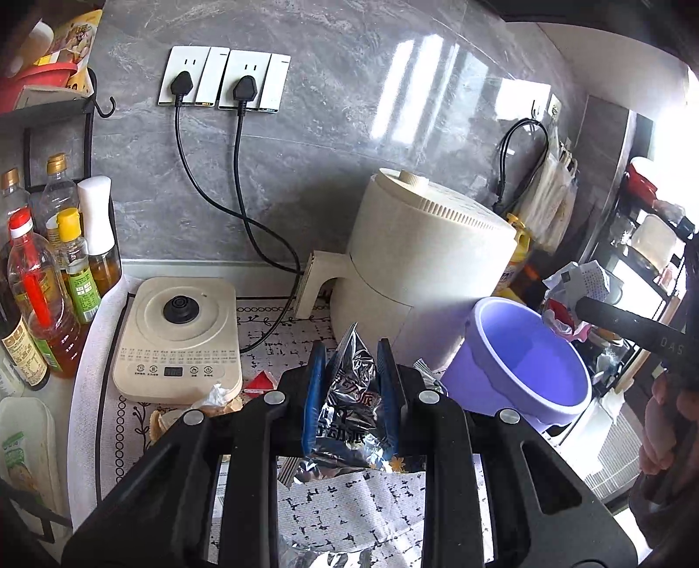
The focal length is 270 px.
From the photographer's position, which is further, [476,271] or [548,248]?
[548,248]

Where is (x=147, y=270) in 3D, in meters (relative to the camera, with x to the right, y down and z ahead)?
(-0.337, -0.016, 0.357)

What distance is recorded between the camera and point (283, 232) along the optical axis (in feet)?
1.420

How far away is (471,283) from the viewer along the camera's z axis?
0.299 meters

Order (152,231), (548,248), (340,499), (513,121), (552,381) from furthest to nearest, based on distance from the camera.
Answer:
(548,248)
(513,121)
(152,231)
(552,381)
(340,499)

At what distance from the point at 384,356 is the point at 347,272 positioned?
0.262m

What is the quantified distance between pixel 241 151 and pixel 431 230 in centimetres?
28.1

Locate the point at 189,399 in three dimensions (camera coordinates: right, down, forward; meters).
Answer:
(-0.175, 0.131, 0.236)

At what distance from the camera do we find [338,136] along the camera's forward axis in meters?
0.371

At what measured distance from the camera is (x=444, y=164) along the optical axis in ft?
1.518

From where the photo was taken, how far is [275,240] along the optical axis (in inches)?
17.14

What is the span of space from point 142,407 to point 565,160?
971mm

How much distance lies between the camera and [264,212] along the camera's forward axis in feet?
1.315

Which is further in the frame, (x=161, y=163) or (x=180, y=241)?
(x=180, y=241)

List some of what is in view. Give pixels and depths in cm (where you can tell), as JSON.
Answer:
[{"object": "purple bucket", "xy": [564, 402]}, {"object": "cream induction cooker", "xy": [178, 341], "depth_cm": 29.0}, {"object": "wall sockets", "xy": [222, 79], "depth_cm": 25.4}, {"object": "counter", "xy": [87, 393]}, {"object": "crumpled silver foil wrapper", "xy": [350, 393]}, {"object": "cream air fryer", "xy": [420, 262], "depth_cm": 28.0}]

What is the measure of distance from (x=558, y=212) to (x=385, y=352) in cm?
75.9

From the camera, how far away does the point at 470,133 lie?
437 mm

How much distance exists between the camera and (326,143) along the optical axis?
0.371 m
